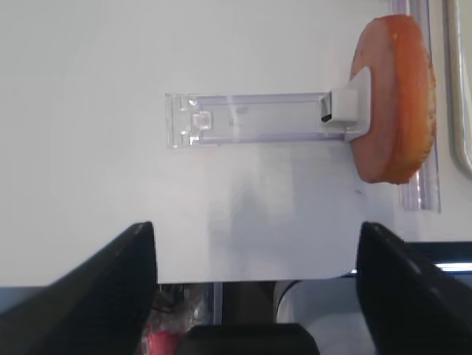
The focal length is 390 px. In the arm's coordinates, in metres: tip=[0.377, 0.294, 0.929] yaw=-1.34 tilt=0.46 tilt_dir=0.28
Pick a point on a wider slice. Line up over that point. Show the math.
Wider slice: at (395, 147)
Spot straight below the gripper: (257, 205)
Offset right in the picture ≈ 0.066 m
Offset up in the picture ≈ 0.033 m
Picture right, in the arm's axes = (cos(yaw), sin(yaw)) = (cos(-1.34), sin(-1.34)) = (0.229, -0.973)
Picture up, in the arm's axes = (-sin(yaw), cos(yaw)) = (0.973, 0.229)
Move = offset right × picture right + offset up × picture up = 0.066 × (0.229, -0.973) + 0.033 × (0.973, 0.229) = (0.047, -0.057) m
Goal = tip + move = (0.377, 0.294) + (0.047, -0.057) = (0.424, 0.237) m
Distance to move = √(0.047² + (-0.057)²) = 0.074 m
Lined up already (within 0.02 m)? 0.074 ≥ 0.02, so no
